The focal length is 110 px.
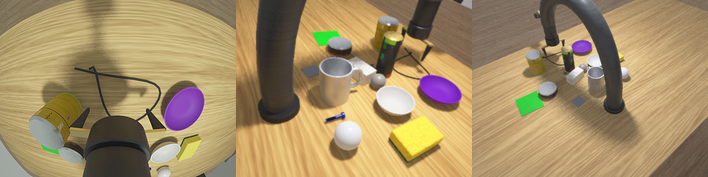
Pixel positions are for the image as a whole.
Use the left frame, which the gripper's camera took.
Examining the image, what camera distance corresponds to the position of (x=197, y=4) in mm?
724

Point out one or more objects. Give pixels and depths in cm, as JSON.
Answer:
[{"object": "bowl", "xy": [184, 108], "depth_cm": 23.1}, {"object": "sponge", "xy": [188, 147], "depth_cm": 24.6}, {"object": "can", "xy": [55, 120], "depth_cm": 13.5}, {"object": "ball", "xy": [164, 172], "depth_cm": 28.8}]

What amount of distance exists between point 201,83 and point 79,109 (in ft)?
0.997

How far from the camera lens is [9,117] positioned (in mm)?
265

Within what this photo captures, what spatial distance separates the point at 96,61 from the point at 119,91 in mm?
79

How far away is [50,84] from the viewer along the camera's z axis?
0.216m

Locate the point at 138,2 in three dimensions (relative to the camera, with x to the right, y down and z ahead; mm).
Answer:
(42, -174, 160)

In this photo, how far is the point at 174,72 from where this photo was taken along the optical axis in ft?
0.675

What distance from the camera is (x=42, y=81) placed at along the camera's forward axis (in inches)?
8.45

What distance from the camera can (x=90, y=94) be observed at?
223mm

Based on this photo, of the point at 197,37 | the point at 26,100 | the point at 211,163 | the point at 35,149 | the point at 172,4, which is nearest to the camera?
the point at 172,4

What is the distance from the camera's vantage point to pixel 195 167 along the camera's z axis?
1.214 feet

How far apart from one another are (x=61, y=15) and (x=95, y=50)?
116 mm

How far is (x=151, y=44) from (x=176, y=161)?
0.457 m

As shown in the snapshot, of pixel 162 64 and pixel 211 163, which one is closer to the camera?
pixel 162 64

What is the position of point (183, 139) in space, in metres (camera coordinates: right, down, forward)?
(0.214, 0.165, 0.269)

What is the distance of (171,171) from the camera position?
1.162ft
